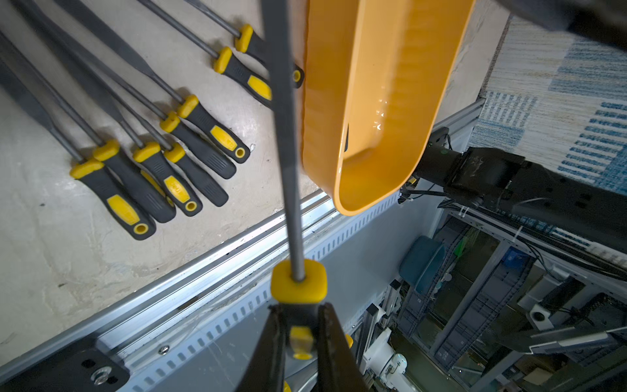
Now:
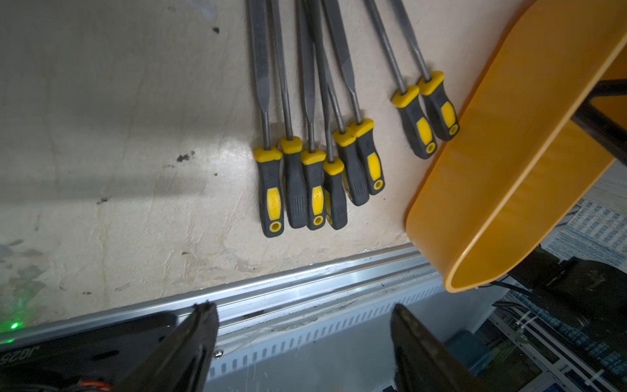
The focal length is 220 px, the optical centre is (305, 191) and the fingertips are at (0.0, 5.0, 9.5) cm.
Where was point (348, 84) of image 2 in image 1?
[140, 69]
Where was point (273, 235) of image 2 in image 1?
[145, 236]
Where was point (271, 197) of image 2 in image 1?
[116, 204]
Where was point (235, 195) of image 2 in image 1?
[84, 215]
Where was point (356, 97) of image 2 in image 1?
[160, 79]
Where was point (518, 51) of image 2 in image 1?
out of view
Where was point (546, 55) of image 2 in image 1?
out of view
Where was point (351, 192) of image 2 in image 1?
[213, 169]
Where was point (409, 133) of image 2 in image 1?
[251, 93]
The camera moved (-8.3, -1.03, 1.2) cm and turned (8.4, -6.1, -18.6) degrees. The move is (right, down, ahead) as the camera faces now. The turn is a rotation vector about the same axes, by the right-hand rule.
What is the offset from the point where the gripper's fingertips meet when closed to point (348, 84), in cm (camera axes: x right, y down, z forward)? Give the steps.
Same point in image 1: (140, 69)
Lens distortion: small
Without the rotation = (140, 69) rotated by (-8.4, 6.1, 18.6) degrees = (220, 78)
Shift in x = 220 − 348 = -128 px
Pixels from centre = 220 − 305 = -85 px
Depth = (focal length × move right − pixels from centre × move ahead) ÷ shift = (220 × (-8.3) − (-85) × 1.2) ÷ (-128) = (-1826 − (-102)) ÷ (-128) = -1724 ÷ (-128) = 13.5 cm
Right of the camera ≈ 2.6 cm
Down from the camera ≈ -6.2 cm
Offset = (right, down, depth) − fingertips = (2.6, -6.2, 13.5) − (0.0, 5.0, 9.5) = (2.6, -11.2, 4.0) cm
Between the fingers? no
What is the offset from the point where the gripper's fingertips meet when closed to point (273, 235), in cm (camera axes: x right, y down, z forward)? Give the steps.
Same point in image 1: (145, 236)
Lens distortion: small
Without the rotation = (145, 236) rotated by (-8.4, 6.1, 18.6) degrees = (164, 218)
Shift in x = 164 − 273 = -109 px
Pixels from centre = 164 − 305 = -141 px
Depth = (focal length × move right − pixels from centre × move ahead) ÷ shift = (220 × (-8.3) − (-141) × 1.2) ÷ (-109) = (-1826 − (-169.2)) ÷ (-109) = -1656.8 ÷ (-109) = 15.2 cm
Right of the camera ≈ -2.2 cm
Down from the camera ≈ 2.8 cm
Offset = (right, down, depth) − fingertips = (-2.2, 2.8, 15.2) − (0.0, 5.0, 9.5) = (-2.2, -2.2, 5.7) cm
Between the fingers? no
